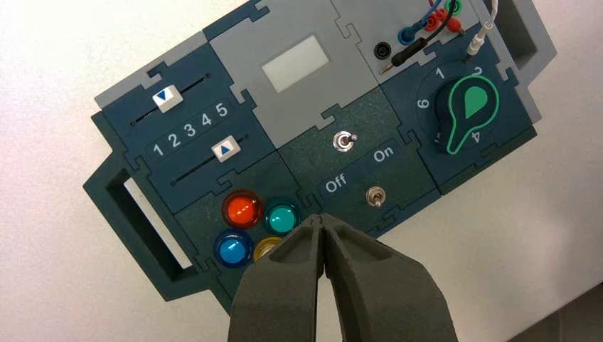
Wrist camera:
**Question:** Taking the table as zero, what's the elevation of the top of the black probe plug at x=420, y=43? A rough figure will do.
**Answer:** 120 mm

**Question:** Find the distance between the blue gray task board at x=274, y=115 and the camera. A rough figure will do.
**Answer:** 248 mm

